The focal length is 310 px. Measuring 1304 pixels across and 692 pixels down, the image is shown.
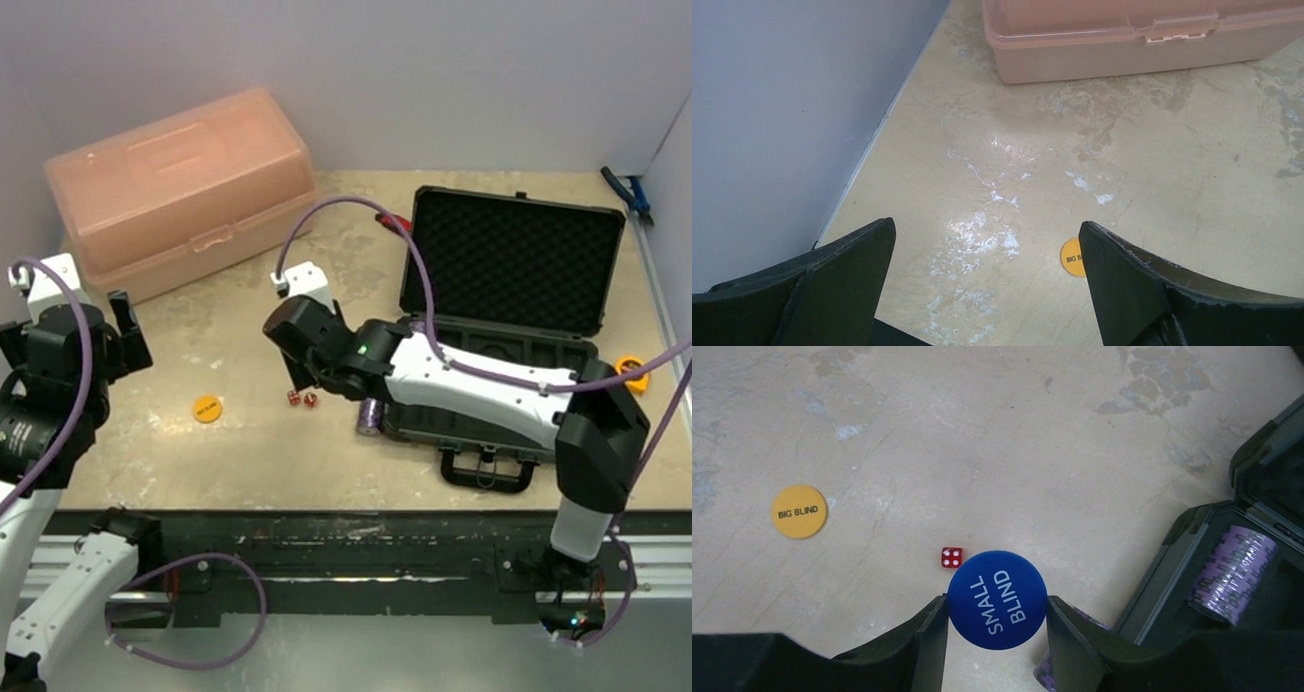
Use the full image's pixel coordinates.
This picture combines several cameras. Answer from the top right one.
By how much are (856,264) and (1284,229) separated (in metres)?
0.51

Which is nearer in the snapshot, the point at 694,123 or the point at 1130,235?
the point at 694,123

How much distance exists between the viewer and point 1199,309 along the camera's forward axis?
6.0 centimetres

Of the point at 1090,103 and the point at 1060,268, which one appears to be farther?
the point at 1090,103

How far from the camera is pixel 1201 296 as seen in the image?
62mm

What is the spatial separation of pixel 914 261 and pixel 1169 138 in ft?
1.26

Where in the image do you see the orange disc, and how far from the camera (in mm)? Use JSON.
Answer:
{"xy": [1072, 255], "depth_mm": 393}

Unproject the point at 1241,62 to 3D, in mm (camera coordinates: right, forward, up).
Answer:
(356, 458, 166)

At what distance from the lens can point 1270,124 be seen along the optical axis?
0.43 m

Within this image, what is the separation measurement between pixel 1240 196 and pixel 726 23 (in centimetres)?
58.3

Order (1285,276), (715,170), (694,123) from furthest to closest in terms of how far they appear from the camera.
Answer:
1. (1285,276)
2. (715,170)
3. (694,123)

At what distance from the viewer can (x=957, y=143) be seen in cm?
44.0

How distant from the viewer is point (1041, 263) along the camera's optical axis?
394 mm

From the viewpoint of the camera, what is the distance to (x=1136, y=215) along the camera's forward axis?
405 millimetres

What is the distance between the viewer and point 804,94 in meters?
0.35

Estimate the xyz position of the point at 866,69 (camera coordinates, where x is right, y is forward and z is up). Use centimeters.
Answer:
(-18.2, 41.7, 14.2)

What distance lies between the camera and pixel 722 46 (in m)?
0.26

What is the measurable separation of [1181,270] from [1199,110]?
17.23 inches
